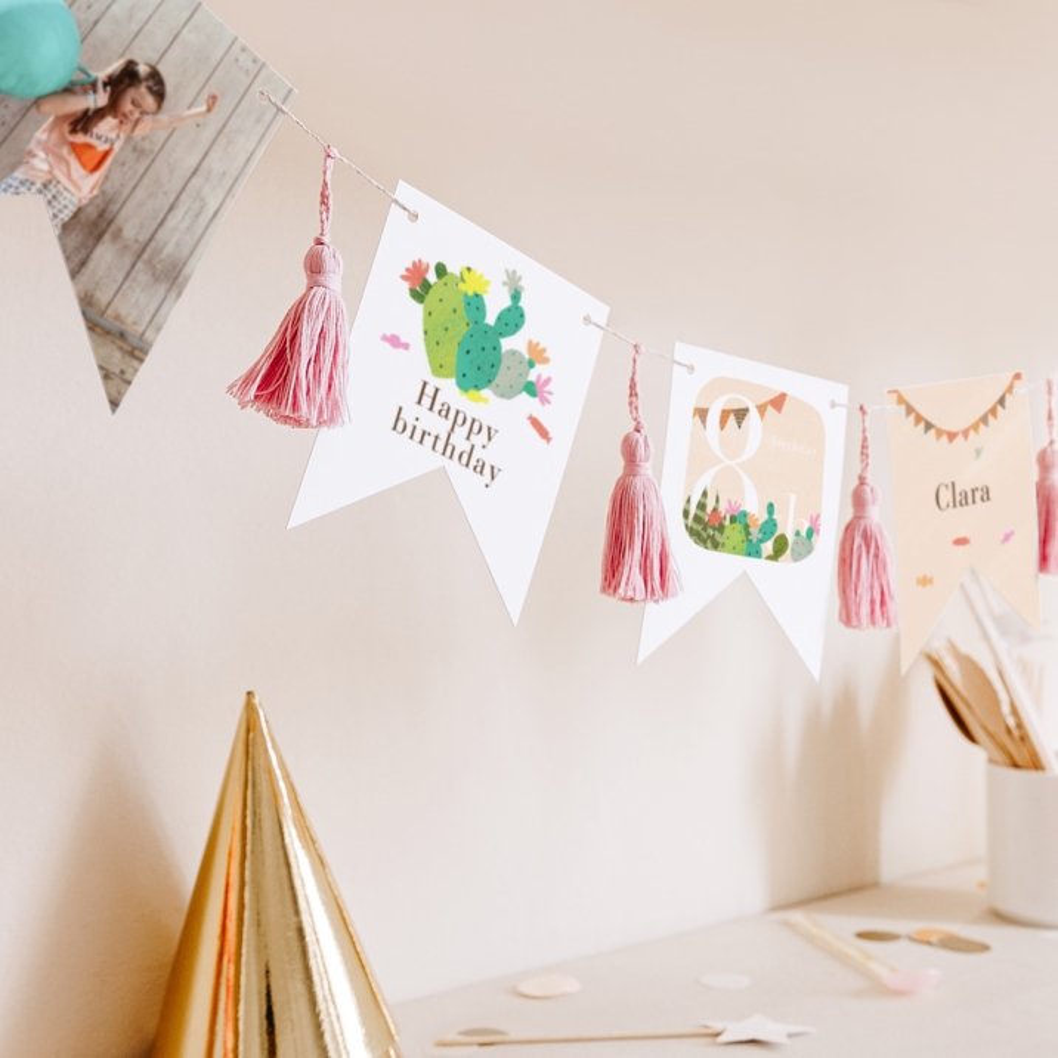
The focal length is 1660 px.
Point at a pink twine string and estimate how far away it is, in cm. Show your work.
Location: (325, 194)
Endpoints: (322, 241), (328, 144)
Size in pixels = √((328 - 322)² + (241 - 144)²) = 97 px
Actual size ≈ 4.2 cm
Depth = focal length × actual size / size in pixels = 1660 × 4.2 / 97 = 71.9 cm
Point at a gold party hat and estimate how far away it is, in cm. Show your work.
Location: (268, 931)
Endpoints: (247, 695), (282, 1055)
Size in pixels = √((282 - 247)² + (1055 - 695)²) = 362 px
Actual size ≈ 14.8 cm
Depth = focal length × actual size / size in pixels = 1660 × 14.8 / 362 = 67.9 cm
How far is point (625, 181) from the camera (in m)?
0.903
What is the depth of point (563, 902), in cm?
87.4
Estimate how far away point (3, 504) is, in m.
0.696
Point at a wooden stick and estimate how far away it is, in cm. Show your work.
Location: (572, 1038)
Endpoints: (433, 1043), (720, 1032)
Size in pixels = √((720 - 433)² + (1043 - 1032)²) = 287 px
Actual size ≈ 13.0 cm
Depth = focal length × actual size / size in pixels = 1660 × 13.0 / 287 = 75.2 cm
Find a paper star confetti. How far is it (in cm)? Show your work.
Location: (755, 1030)
Endpoints: (705, 1026), (814, 1030)
Size in pixels = √((814 - 705)² + (1030 - 1026)²) = 109 px
Actual size ≈ 5.1 cm
Depth = focal length × actual size / size in pixels = 1660 × 5.1 / 109 = 77.7 cm
